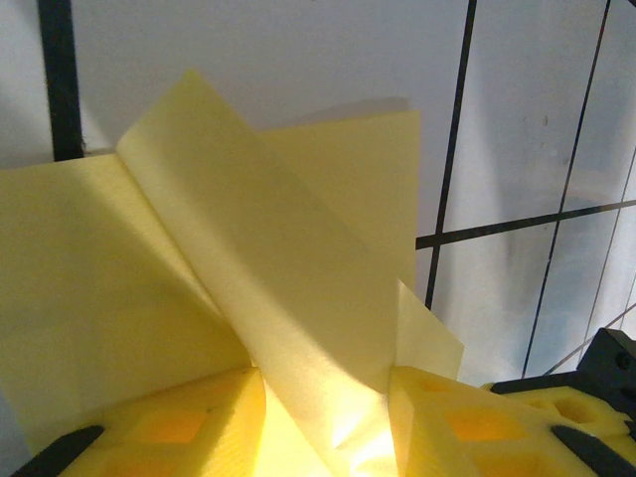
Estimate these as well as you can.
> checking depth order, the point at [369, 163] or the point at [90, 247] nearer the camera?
point at [90, 247]
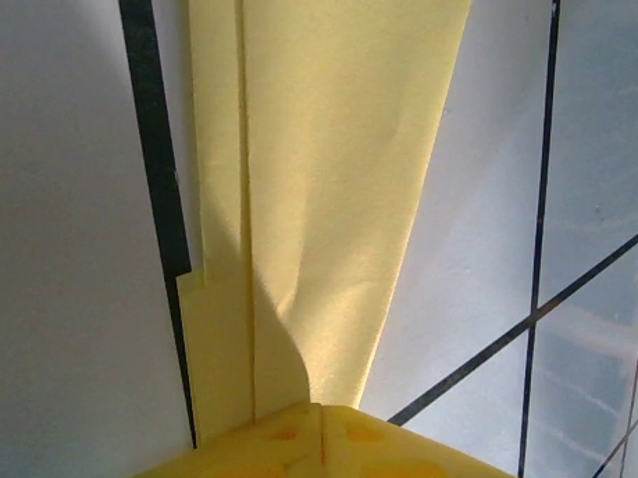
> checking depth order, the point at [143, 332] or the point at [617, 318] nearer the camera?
point at [143, 332]
